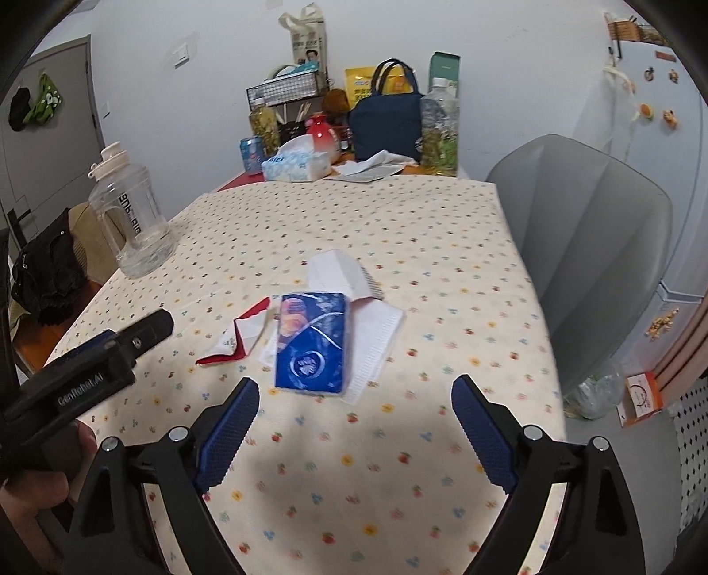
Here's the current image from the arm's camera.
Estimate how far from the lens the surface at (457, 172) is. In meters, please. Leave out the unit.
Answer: 0.560
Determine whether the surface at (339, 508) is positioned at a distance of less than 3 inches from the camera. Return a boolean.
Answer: false
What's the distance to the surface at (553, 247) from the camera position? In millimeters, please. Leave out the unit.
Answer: 471
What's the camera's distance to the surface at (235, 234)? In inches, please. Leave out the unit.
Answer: 15.7
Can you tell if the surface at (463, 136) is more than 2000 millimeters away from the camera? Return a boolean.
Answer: false
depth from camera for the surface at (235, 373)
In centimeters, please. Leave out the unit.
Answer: 21.2
